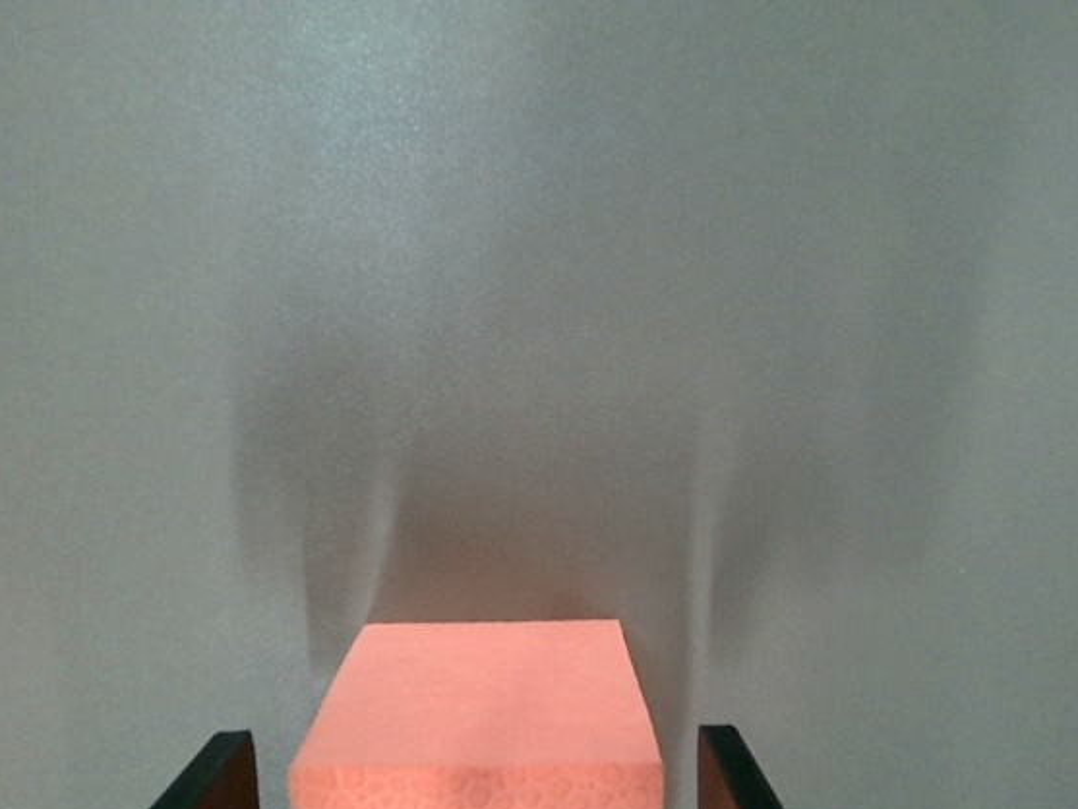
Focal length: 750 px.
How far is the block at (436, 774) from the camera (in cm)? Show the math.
Actual size ≈ 5.7 cm
Opposite edges: (291, 774), (660, 774)
Size in the image = 660 - 291 = 369 px
Distance = focal length * actual size / size in the image = 750 * 5.7 / 369 = 11.6 cm
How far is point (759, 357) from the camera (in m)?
0.165
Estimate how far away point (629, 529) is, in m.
0.171
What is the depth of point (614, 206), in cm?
16.0
